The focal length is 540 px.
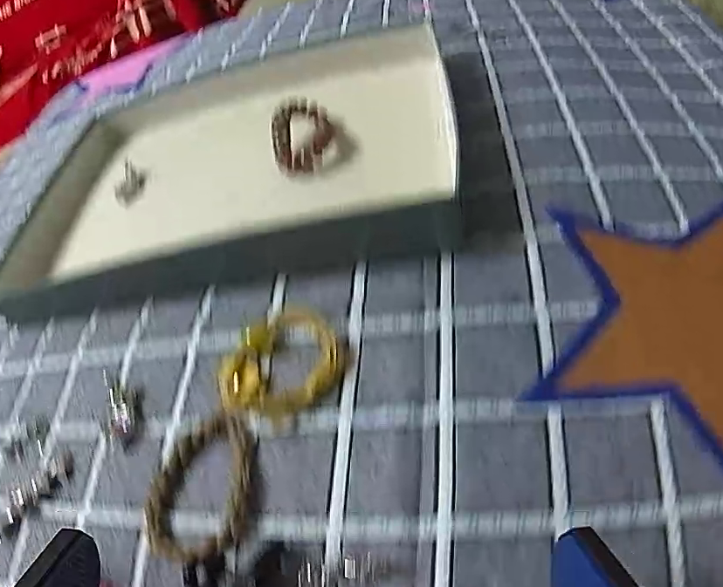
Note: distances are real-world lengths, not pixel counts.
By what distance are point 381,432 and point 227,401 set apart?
0.067 m

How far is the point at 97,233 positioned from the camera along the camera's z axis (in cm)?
33.9

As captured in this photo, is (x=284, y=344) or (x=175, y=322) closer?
(x=284, y=344)

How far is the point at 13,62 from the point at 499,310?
197.5cm

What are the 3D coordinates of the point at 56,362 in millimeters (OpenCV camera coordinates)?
(-174, 34, 270)

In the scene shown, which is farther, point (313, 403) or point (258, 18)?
point (258, 18)

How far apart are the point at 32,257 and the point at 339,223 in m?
0.240

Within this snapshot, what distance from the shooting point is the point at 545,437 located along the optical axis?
0.578ft

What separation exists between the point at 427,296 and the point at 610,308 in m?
0.078

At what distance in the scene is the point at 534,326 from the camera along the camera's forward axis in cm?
20.7

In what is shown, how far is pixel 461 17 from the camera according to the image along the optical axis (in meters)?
0.425

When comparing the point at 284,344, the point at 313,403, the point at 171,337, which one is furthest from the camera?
the point at 171,337

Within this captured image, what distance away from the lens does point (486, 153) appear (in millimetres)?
285

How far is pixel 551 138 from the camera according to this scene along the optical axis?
28.3cm

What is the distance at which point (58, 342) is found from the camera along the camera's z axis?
11.06 inches

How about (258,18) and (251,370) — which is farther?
(258,18)

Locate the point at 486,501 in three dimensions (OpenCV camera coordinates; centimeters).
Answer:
(4.3, 6.8, 16.7)

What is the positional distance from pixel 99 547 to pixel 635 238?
27.2 centimetres

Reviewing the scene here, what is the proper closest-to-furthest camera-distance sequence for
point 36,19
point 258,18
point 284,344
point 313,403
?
point 313,403, point 284,344, point 258,18, point 36,19

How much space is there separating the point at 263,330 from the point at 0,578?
17.9 cm

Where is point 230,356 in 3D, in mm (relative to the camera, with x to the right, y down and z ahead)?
(-58, 27, 233)

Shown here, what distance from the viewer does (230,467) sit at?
7.87 inches

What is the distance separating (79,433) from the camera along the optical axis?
23.2 cm
